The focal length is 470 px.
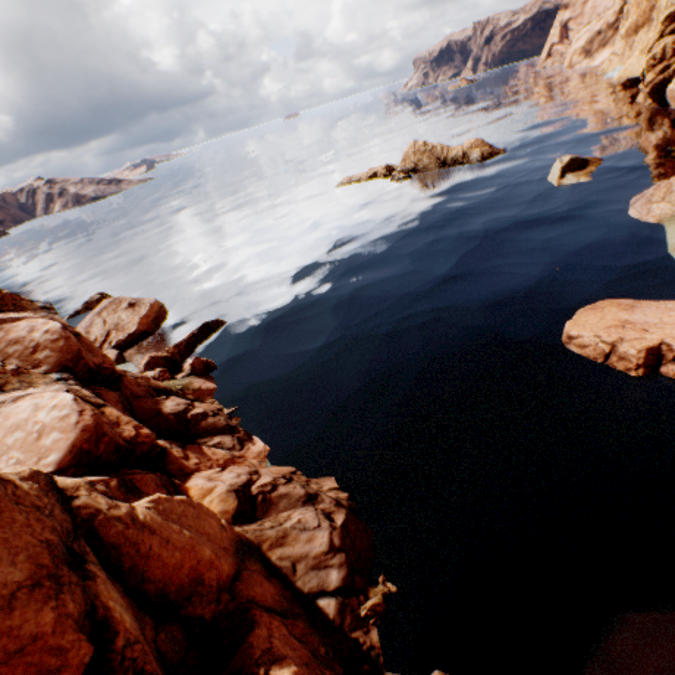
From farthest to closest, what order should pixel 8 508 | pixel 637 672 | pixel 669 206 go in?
pixel 669 206 → pixel 637 672 → pixel 8 508

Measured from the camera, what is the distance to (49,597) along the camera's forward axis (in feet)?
13.8

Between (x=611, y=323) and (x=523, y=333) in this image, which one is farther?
(x=523, y=333)

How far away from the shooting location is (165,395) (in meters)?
16.4

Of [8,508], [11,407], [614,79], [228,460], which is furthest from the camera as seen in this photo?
[614,79]

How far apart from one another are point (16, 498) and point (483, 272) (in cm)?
1911

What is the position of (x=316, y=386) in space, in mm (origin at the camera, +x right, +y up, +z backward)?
(-696, -1767, -16450)

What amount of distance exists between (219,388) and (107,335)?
9.91m

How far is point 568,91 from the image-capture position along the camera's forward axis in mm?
64204

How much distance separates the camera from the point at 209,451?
12.8 metres

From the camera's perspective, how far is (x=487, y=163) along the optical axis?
131 feet

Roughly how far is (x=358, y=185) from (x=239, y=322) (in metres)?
28.7

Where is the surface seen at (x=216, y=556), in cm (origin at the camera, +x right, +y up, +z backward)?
(-189, -347, -729)

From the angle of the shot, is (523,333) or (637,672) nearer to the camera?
(637,672)

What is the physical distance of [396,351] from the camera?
55.3 ft

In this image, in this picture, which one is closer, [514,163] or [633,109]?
[514,163]

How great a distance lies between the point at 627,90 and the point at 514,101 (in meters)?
21.9

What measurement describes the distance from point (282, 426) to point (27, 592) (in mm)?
10846

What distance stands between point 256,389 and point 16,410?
855 centimetres

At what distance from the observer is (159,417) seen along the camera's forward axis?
13.9m

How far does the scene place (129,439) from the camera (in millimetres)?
10490

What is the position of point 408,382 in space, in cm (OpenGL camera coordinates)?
(233, -147, -1491)

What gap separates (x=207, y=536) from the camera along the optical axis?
7766 millimetres
